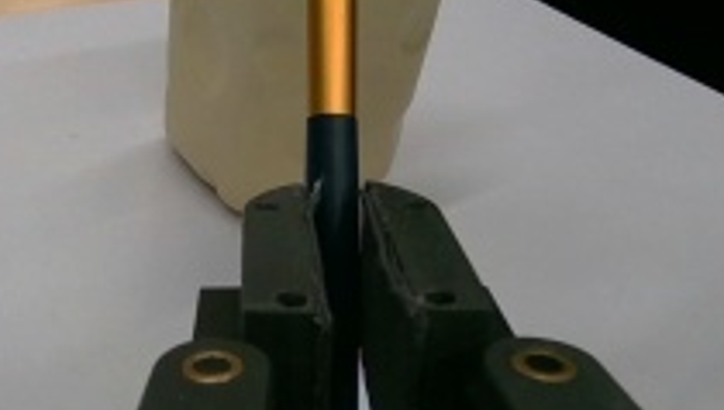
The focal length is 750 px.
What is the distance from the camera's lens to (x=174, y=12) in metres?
0.276

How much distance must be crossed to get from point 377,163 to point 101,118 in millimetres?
128

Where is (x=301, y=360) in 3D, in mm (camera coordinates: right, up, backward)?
(-6, -15, -72)

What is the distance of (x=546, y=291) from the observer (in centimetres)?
30.1

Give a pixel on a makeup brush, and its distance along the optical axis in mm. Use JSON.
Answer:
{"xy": [332, 1], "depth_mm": 95}

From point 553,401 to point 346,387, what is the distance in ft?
0.103

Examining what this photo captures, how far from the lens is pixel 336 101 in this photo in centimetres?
9.3

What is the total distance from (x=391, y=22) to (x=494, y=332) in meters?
0.200

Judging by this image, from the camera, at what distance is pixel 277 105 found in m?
0.255

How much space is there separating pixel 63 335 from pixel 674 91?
395 millimetres

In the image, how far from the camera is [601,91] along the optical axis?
0.461 meters

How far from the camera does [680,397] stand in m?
0.271

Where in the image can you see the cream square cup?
[301,36]

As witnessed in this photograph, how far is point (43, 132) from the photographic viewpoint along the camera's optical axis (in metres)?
0.312

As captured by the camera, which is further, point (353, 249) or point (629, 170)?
point (629, 170)

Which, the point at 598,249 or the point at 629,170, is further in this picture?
the point at 629,170

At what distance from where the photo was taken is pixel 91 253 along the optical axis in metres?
0.261

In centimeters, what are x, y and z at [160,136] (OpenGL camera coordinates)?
(-9.1, 3.1, -32.9)
